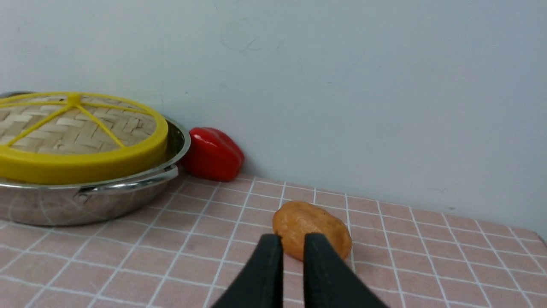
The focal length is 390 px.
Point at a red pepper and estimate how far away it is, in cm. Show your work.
Pixel: (212, 154)
Edges: (207, 179), (221, 131)
Size in pixels = √((221 - 207)² + (179 - 131)²) = 50 px
Actual size ≈ 7.4 cm
Distance = focal length × actual size / size in pixels = 390 × 7.4 / 50 = 57.7 cm
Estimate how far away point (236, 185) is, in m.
0.585
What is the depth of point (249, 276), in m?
0.089
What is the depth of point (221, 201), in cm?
53.1
